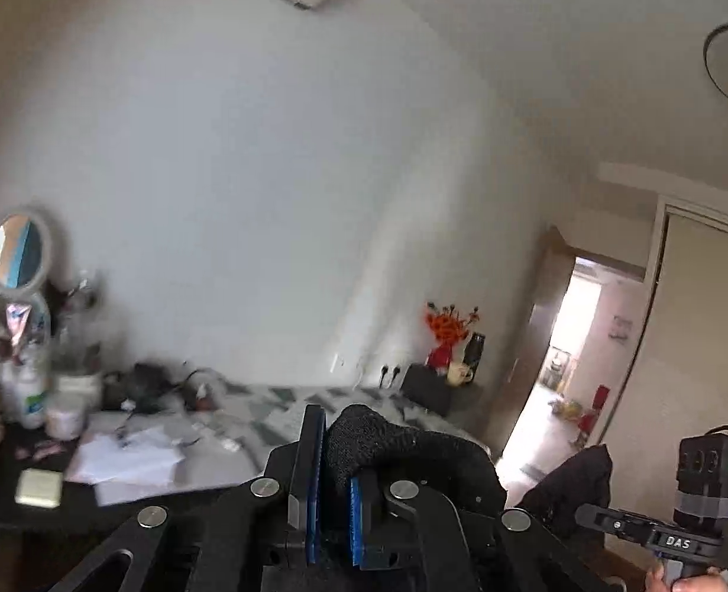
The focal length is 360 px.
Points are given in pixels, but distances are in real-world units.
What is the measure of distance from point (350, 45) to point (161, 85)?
629mm

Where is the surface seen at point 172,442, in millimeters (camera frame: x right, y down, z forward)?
(-417, 318, 673)

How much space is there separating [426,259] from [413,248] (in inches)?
3.45

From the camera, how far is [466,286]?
1.626 metres

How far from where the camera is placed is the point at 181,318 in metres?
0.930

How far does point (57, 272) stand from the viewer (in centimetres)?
68.7

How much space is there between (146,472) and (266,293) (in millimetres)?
636

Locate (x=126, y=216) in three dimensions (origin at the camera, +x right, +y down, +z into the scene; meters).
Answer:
(-0.604, -0.216, 0.779)

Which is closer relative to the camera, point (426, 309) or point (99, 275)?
point (99, 275)

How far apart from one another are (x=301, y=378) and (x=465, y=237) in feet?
3.014

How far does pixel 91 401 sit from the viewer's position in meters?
0.647

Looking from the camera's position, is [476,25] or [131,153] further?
[476,25]

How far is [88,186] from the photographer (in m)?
0.696

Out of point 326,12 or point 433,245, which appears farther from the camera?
point 433,245

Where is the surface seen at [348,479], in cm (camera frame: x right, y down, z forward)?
(-0.3, 4.5, 8.2)

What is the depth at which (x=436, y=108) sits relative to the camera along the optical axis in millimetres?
1286

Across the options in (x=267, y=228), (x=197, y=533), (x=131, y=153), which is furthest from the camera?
(x=267, y=228)

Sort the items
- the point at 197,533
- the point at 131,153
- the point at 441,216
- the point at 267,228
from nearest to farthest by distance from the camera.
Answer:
the point at 197,533 → the point at 131,153 → the point at 267,228 → the point at 441,216

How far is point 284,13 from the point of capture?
2.827 ft

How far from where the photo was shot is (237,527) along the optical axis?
5.9 centimetres

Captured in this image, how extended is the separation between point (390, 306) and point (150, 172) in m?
0.945

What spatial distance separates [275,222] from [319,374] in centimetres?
54.6

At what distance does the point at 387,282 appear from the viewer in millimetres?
1342
